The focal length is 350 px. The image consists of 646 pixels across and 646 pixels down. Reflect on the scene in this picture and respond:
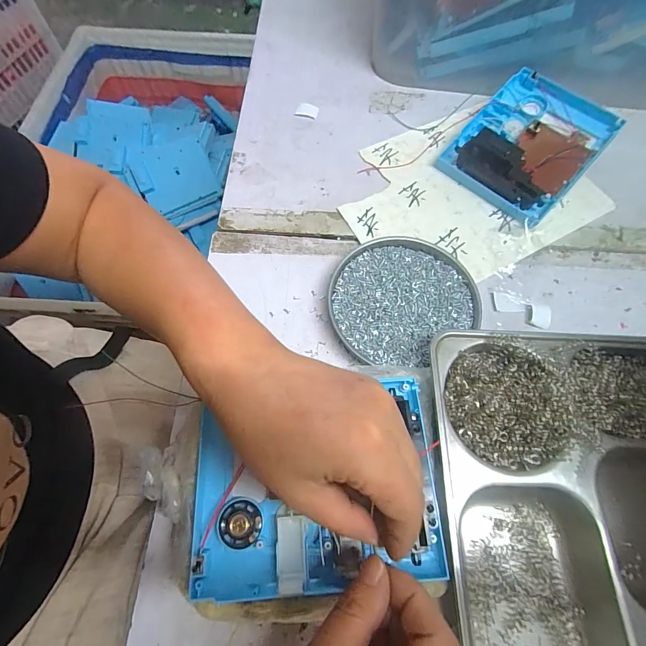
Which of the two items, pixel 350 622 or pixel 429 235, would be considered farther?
pixel 429 235

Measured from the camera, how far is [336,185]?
1.313ft

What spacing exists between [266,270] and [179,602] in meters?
0.278

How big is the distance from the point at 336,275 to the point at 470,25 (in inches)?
13.66

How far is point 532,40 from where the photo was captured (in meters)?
0.424

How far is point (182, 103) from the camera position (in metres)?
1.030

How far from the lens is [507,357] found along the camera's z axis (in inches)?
11.18

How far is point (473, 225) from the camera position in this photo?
0.377 meters

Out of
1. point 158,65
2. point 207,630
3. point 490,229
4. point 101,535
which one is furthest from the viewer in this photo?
point 158,65

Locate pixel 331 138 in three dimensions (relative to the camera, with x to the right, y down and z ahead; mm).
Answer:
(11, -229, 434)

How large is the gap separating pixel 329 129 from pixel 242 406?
1.292 feet

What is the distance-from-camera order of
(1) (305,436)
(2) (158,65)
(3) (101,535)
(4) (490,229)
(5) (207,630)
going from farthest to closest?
1. (2) (158,65)
2. (4) (490,229)
3. (3) (101,535)
4. (5) (207,630)
5. (1) (305,436)

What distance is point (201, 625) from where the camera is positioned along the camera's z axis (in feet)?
0.797

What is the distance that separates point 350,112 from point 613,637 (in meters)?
0.550

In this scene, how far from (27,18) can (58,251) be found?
1554mm

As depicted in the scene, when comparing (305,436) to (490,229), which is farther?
(490,229)

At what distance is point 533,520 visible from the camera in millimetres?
264

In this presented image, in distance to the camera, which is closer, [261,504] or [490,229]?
[261,504]

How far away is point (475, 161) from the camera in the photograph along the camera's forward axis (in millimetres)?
381

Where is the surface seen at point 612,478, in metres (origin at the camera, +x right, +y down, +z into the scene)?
(0.231, 0.124, 0.278)

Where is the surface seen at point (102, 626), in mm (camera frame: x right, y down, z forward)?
(-176, 242, 278)

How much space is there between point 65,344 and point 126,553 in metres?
0.215

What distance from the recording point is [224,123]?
101.4 centimetres
